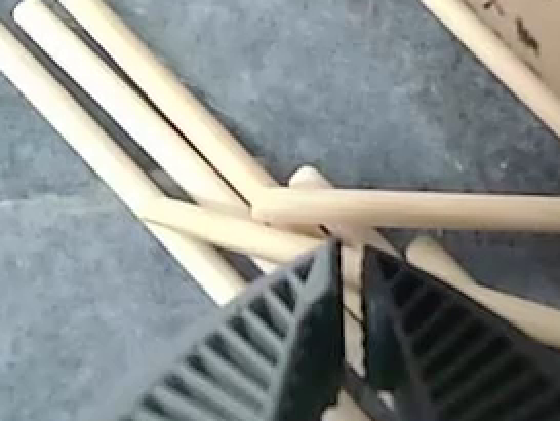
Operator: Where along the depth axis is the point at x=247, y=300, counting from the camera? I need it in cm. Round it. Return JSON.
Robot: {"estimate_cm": 11}
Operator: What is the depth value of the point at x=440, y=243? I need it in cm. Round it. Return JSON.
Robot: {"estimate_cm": 15}
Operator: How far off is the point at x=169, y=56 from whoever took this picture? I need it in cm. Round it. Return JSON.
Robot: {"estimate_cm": 16}
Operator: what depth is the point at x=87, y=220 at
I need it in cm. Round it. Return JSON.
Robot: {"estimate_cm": 16}
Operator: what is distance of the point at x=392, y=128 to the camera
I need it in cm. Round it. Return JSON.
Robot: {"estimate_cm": 15}
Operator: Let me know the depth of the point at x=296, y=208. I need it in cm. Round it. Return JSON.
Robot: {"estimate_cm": 15}
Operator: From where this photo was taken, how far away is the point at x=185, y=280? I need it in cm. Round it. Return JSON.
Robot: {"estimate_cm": 15}
